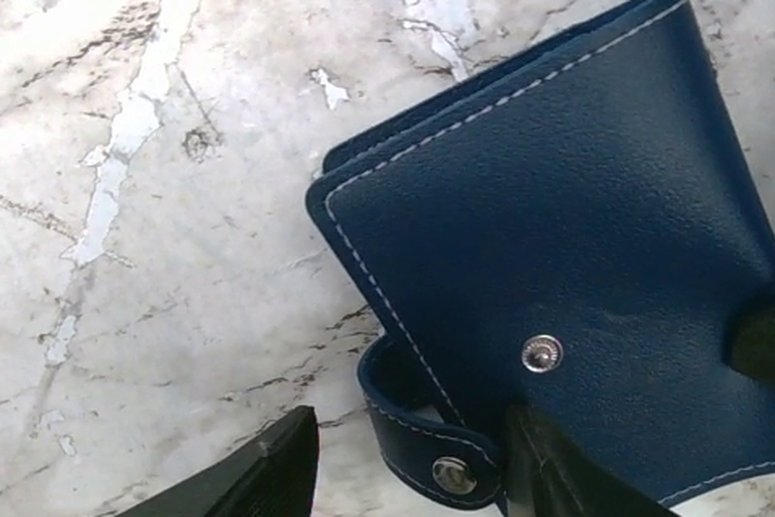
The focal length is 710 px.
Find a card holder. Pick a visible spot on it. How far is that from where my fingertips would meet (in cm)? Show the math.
Where the fingertips would meet: pixel (409, 420), depth ≈ 14.9 cm
Card holder: pixel (540, 217), depth ≈ 13.2 cm
Ahead = object depth - fingertip depth = 13.2 - 14.9 = -1.7 cm
Right of the fingertips ≈ 2.5 cm
Down from the fingertips ≈ -4.0 cm
Total distance = √(ahead² + right² + down²) = √((-1.7)² + 2.5² + (-4.0)²) = 5.0 cm
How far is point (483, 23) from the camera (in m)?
0.14
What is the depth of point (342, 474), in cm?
17.9
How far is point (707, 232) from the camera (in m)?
0.13
